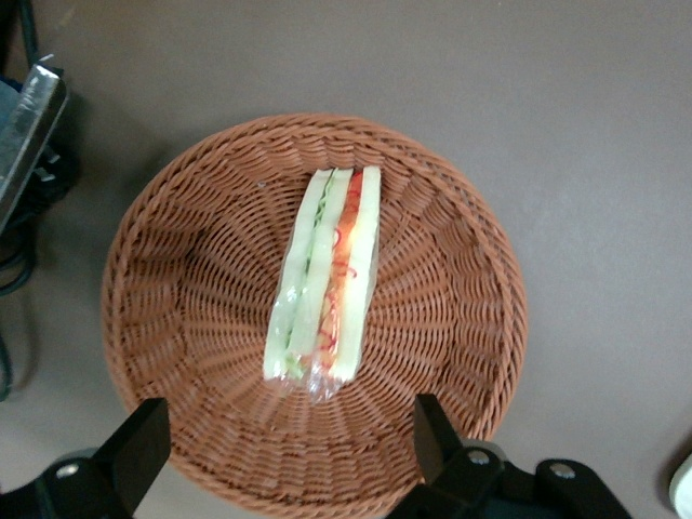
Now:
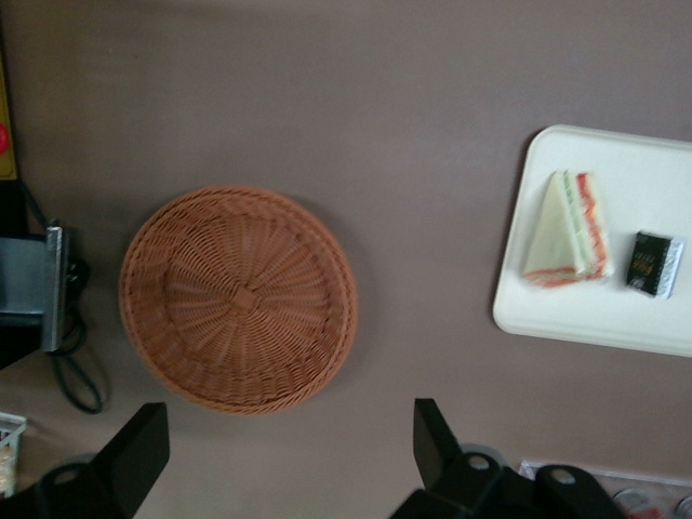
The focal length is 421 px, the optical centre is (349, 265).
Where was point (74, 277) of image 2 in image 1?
[48, 176]
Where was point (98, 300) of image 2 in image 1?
[75, 228]
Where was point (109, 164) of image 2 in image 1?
[187, 19]
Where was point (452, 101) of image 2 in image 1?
out of view
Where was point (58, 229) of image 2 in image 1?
[53, 78]
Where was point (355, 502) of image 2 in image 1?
out of view
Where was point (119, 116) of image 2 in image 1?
out of view
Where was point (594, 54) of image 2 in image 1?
out of view
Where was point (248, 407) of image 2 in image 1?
[250, 495]
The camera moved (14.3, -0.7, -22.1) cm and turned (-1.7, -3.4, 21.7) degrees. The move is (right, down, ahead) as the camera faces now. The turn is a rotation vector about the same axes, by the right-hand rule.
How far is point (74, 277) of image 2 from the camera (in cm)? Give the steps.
In image 1: (48, 176)
Lens distortion: small
Corrected for the turn = (48, 176) rotated by (1.7, 3.4, -21.7) degrees = (70, 276)
Disparity in x = 70 - 74 = -4 px, too small to triangulate
Estimated depth: about 52.9 cm
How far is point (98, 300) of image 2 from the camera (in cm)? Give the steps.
In image 1: (75, 228)
Lens distortion: small
Corrected for the turn = (75, 228) rotated by (1.7, 3.4, -21.7) degrees = (112, 313)
Disparity in x = 112 - 98 = 14 px
Pixels from centre = 112 - 349 = -237 px
Depth = (focal length * move right - pixels from centre * move ahead) / disparity = (421 * 14.3 - (-237) * (-22.1)) / 14 = (6020.3 - 5237.7) / 14 = 782.6 / 14 = 55.9 cm
